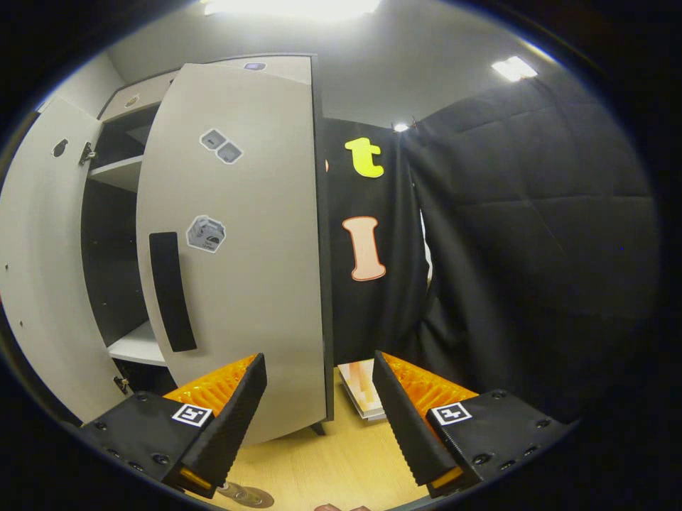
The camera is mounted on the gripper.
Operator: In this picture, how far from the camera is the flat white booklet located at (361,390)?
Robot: The camera is 0.538 metres from the flat white booklet located at (361,390).
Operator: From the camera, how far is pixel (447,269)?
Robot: Close to 0.981 metres.
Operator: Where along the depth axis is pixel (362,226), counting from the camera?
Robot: Looks like 1.018 metres.
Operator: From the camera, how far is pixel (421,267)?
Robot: The depth is 1.112 metres.
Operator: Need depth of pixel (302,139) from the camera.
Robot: The depth is 0.316 metres.
